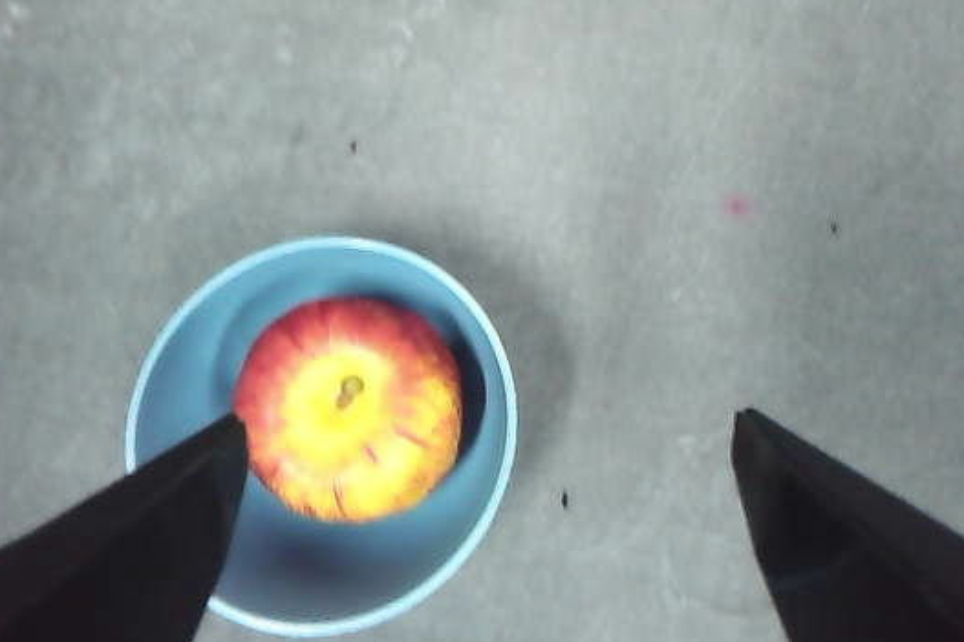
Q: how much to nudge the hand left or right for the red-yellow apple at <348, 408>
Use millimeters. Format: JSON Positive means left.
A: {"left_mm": 43}
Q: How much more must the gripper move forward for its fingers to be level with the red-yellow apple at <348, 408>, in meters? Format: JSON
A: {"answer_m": 0.107}
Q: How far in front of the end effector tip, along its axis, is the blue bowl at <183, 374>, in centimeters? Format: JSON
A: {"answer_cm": 13.3}
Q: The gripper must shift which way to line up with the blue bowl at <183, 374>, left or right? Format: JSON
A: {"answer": "left"}
